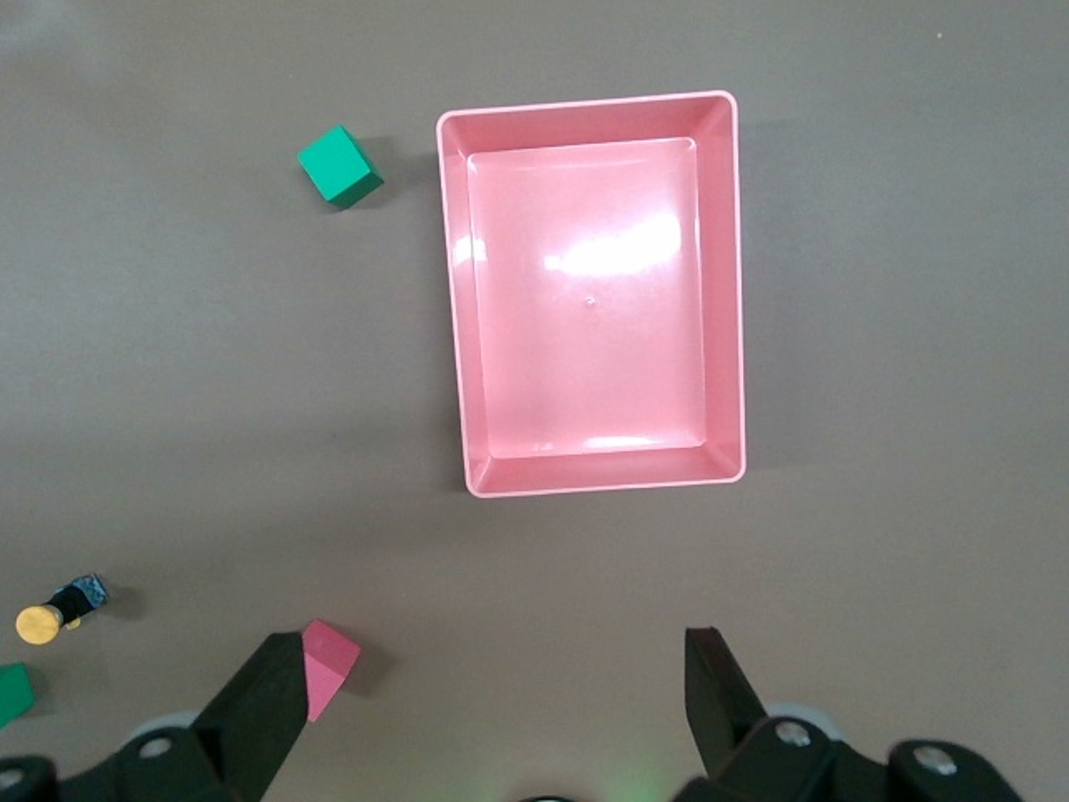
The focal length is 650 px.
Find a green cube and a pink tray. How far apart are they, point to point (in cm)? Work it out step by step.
Green cube: at (336, 162), depth ≈ 56.6 cm
Pink tray: at (592, 213), depth ≈ 61.3 cm
Gap across the image ≈ 23.1 cm
Depth gap = 61.3 - 56.6 = 4.7 cm
Distance = √(gap across the image² + depth gap²) = √(23.1² + 4.7²) = 23.6 cm
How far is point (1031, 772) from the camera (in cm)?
69.3
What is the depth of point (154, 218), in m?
0.62
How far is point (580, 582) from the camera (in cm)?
67.2
